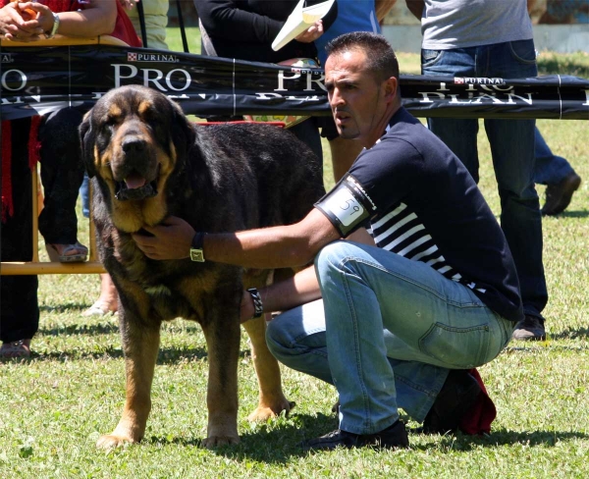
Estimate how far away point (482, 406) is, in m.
8.040
